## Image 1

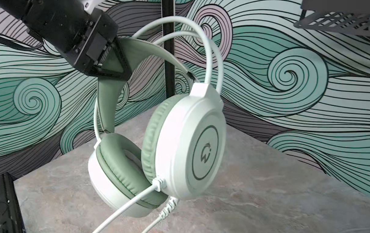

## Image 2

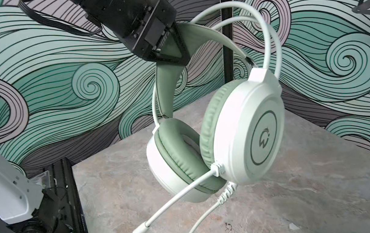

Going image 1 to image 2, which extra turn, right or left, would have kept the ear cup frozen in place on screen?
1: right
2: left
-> 1
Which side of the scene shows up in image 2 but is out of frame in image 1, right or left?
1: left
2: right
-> 1
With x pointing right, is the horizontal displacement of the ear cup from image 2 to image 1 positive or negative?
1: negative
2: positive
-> 1
